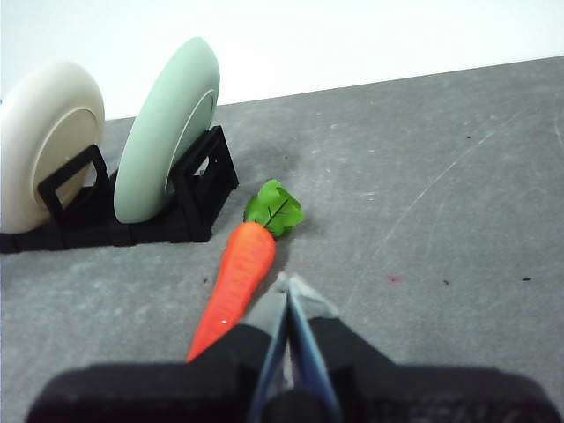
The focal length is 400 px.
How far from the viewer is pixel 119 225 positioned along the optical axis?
41.7cm

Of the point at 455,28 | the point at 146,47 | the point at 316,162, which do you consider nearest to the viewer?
the point at 316,162

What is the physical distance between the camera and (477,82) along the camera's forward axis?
2.058ft

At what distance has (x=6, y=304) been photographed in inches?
14.83

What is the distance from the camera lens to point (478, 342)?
9.70 inches

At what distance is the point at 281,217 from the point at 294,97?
1.502 ft

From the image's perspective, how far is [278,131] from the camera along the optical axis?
0.619m

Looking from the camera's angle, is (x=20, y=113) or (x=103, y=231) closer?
(x=20, y=113)

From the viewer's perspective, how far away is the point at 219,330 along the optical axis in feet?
0.887

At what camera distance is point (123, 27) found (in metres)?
0.738

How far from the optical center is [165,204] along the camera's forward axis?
0.398 meters

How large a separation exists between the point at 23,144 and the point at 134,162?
0.405 feet

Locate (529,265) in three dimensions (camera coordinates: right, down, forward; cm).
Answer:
(17.5, 4.0, 29.0)

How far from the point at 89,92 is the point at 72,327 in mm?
248

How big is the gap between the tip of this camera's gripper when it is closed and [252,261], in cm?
18.2

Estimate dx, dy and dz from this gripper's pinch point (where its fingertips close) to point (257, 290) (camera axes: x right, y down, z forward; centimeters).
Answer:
(-2.5, 4.0, 19.1)

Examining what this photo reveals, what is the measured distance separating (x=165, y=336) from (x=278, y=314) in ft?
0.751

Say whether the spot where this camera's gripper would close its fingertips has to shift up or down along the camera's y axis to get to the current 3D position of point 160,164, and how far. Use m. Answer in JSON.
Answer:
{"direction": "up", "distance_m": 0.065}

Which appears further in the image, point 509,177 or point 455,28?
point 455,28

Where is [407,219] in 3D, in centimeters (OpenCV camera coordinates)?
(10.9, 0.9, 36.5)

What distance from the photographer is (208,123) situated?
43.0 cm

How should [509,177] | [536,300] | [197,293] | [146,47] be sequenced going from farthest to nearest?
[146,47] → [509,177] → [197,293] → [536,300]

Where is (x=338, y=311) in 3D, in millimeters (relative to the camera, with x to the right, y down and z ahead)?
(36, 74, 290)

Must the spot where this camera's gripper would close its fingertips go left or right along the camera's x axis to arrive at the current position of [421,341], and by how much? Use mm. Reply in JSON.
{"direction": "right", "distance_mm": 85}

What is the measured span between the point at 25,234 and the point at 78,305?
14.7 centimetres

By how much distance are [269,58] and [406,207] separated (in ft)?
1.527

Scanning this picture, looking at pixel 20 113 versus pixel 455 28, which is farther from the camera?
pixel 455 28
